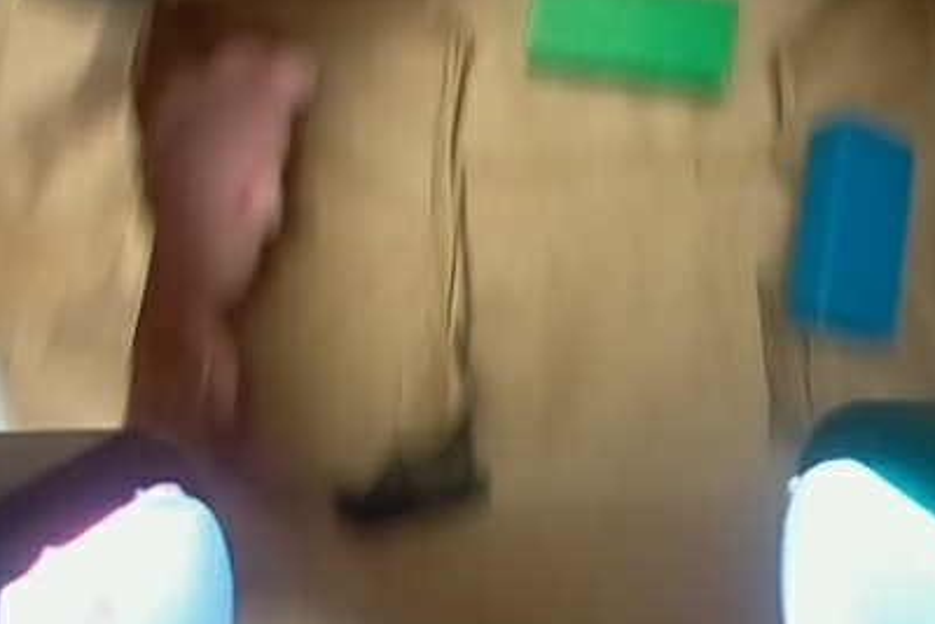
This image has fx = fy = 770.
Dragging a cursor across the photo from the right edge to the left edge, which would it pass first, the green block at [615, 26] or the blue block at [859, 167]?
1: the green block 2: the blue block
2: the blue block
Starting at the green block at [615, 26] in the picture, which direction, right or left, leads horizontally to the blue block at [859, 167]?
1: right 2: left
1: right
